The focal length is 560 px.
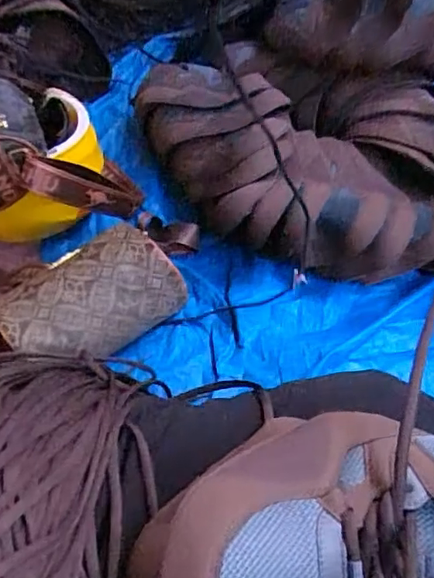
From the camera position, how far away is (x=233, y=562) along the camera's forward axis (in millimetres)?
243

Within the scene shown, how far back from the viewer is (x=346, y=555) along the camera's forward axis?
0.835 ft

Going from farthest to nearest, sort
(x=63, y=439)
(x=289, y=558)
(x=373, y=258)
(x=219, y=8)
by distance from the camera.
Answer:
(x=219, y=8)
(x=373, y=258)
(x=63, y=439)
(x=289, y=558)

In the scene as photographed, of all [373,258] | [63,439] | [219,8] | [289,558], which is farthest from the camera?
[219,8]

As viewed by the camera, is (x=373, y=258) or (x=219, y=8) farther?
(x=219, y=8)

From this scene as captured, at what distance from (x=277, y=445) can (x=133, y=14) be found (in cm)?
84.9

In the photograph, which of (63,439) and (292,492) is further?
(63,439)

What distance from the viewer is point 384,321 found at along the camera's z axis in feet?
2.360

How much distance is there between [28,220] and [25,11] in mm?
375

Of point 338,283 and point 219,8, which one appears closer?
point 338,283

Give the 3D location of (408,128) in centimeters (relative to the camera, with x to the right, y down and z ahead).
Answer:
(25.3, -21.2, 73.3)

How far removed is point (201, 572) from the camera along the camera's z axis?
26.3 cm

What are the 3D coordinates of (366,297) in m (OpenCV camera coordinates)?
(0.201, 0.011, 0.747)

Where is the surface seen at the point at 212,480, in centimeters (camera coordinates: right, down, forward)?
(-0.2, 9.5, 27.7)

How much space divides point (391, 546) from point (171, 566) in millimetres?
104

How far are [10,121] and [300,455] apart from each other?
0.587m

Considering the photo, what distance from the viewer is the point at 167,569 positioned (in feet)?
0.864

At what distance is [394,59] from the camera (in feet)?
2.529

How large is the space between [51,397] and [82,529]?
0.304 feet

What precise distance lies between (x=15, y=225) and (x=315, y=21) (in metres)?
0.516

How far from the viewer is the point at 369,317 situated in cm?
73.6

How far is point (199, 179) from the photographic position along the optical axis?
78.6cm

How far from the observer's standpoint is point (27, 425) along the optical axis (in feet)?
1.110
